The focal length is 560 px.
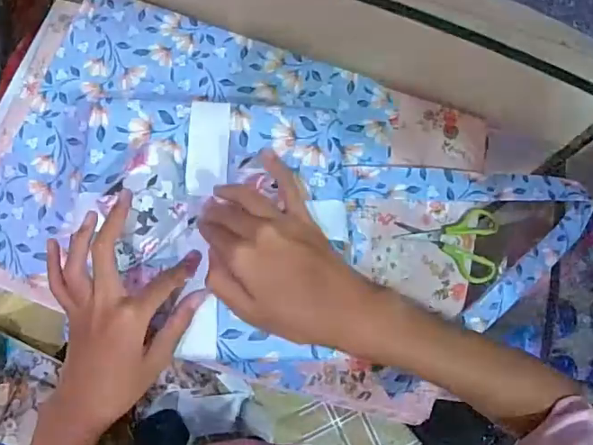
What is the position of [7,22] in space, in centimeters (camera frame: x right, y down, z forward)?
(-30.4, -21.2, 50.5)

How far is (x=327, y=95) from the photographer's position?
0.566 metres

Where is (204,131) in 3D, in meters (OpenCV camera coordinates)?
(-0.076, -0.075, 0.449)

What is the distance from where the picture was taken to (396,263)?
54.3cm

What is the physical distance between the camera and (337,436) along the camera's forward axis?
1432 millimetres

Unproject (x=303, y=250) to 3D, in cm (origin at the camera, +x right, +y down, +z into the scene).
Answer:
(0.5, 1.8, 35.3)

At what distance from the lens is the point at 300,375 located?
51.8 cm

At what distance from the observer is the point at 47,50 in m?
0.530

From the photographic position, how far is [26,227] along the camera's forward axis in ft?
1.602

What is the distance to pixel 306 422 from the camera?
1436 millimetres

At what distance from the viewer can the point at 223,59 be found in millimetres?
561

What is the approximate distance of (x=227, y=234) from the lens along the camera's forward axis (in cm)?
38.3
